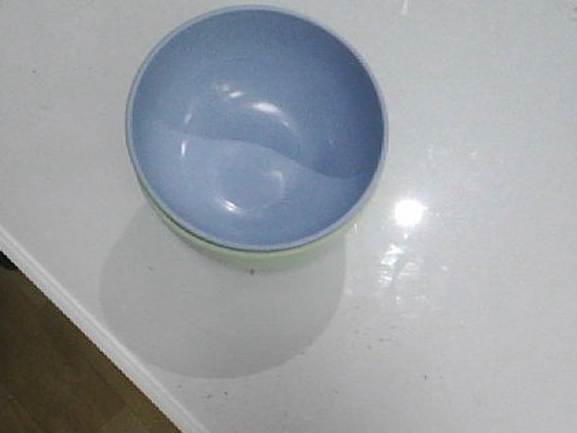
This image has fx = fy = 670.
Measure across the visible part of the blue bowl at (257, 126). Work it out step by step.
Real size: about 13.5 cm
Edge pixels: (126, 129), (384, 129)
Size in pixels = 384 - 126 = 258 px
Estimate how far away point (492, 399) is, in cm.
37.1
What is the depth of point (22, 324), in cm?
115.7
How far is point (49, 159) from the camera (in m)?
0.427
